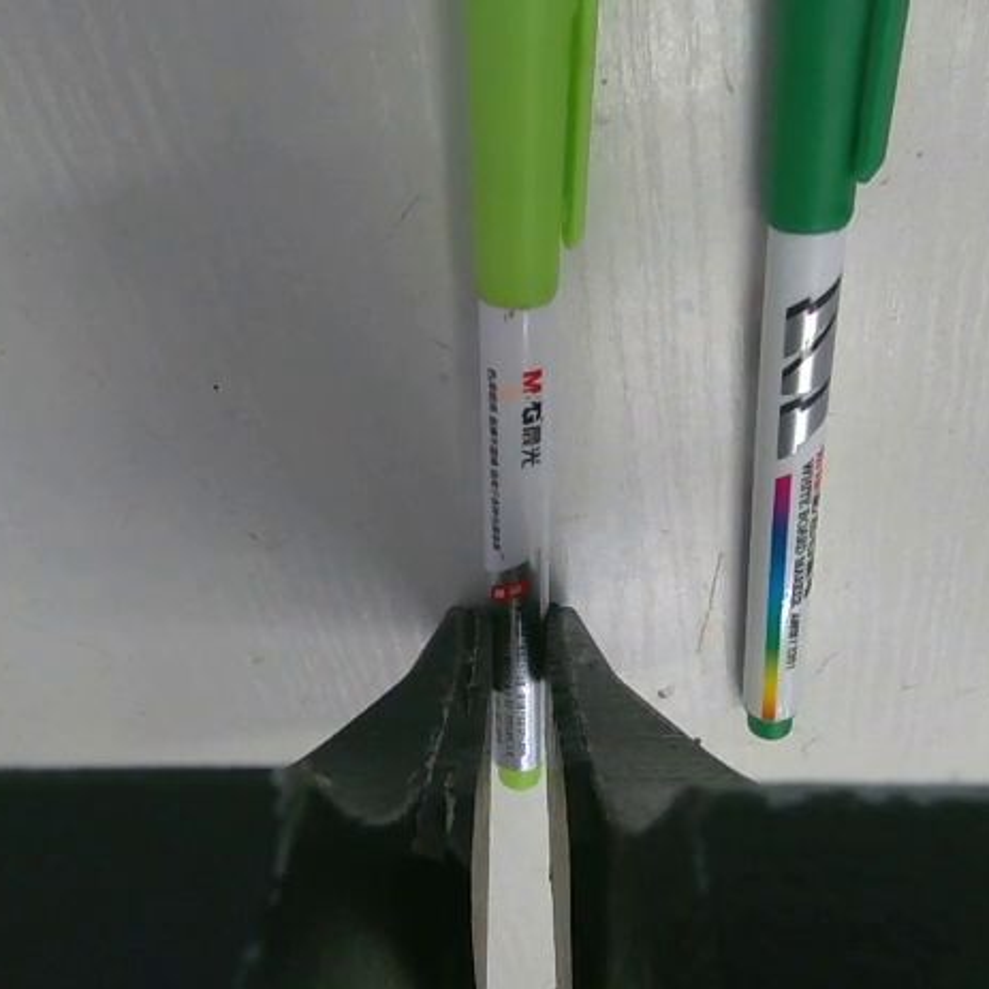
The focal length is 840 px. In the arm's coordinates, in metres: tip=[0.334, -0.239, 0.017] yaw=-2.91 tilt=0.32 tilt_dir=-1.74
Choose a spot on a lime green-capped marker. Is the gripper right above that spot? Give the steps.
Lime green-capped marker: pixel (532, 48)
Where the gripper would land: (522, 622)
Error right in the image: about 0.000 m
Error up in the image: about 0.090 m
Image right, in the arm's axes = (cos(yaw), sin(yaw)) = (cos(-2.91), sin(-2.91)) = (-0.973, -0.230)
Image up, in the arm's axes = (-sin(yaw), cos(yaw)) = (0.230, -0.973)
Move = error right * image right + error up * image up = 0.000 * (-0.973, -0.230) + 0.090 * (0.230, -0.973) = (0.021, -0.088) m
Target = tip + move = (0.334, -0.239) + (0.021, -0.088) = (0.355, -0.327) m
Length of the move = sqrt(0.021^2 + (-0.088)^2) = 0.090 m
Lined up (within 0.02 m)? 0.090 >= 0.02, so no
